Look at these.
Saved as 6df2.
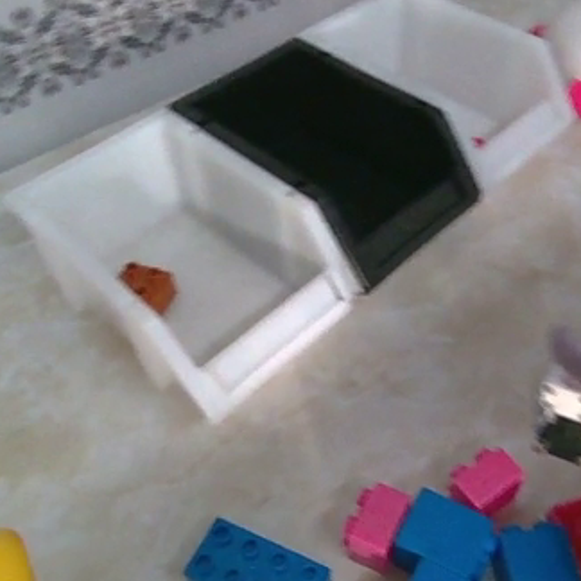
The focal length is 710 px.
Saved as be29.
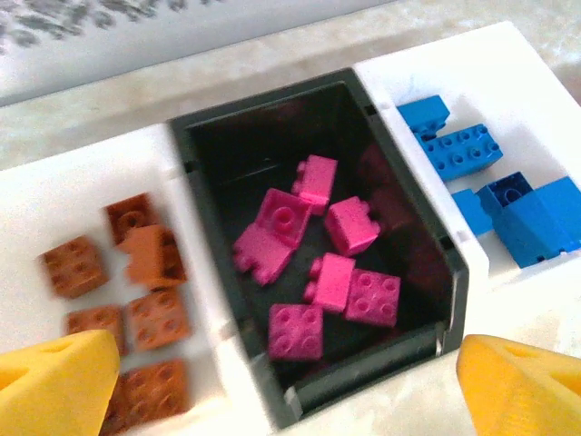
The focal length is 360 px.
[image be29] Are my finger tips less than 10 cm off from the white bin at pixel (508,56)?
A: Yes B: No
B
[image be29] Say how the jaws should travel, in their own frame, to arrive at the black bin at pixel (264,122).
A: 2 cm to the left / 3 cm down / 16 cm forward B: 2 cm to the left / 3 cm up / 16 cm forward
B
